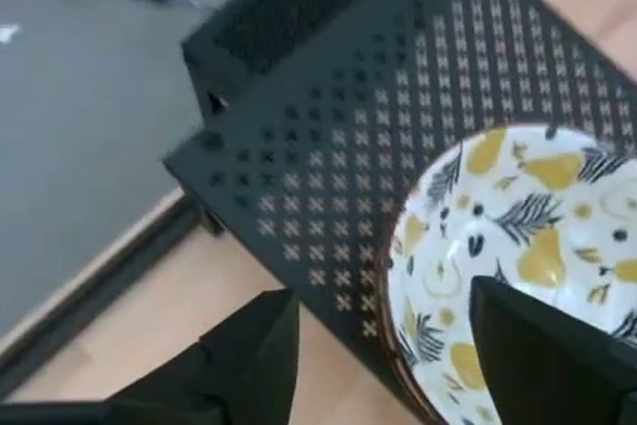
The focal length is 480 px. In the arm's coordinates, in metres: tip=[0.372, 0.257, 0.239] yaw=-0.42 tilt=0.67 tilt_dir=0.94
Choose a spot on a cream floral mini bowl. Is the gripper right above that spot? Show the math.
Cream floral mini bowl: pixel (554, 252)
Going straight down, the gripper lands at: (320, 326)
Gap right in the image: about 0.107 m
Gap up in the image: about 0.033 m
Image right, in the arm's axes = (cos(yaw), sin(yaw)) = (cos(-0.42), sin(-0.42)) = (0.913, -0.408)
Image up, in the arm's axes = (-sin(yaw), cos(yaw)) = (0.408, 0.913)
Move = gap right * image right + gap up * image up = 0.107 * (0.913, -0.408) + 0.033 * (0.408, 0.913) = (0.111, -0.014) m
Target = tip + move = (0.372, 0.257) + (0.111, -0.014) = (0.483, 0.243) m
Length of the move = sqrt(0.111^2 + (-0.014)^2) = 0.112 m
Lined up (within 0.02 m)? 0.112 >= 0.02, so no
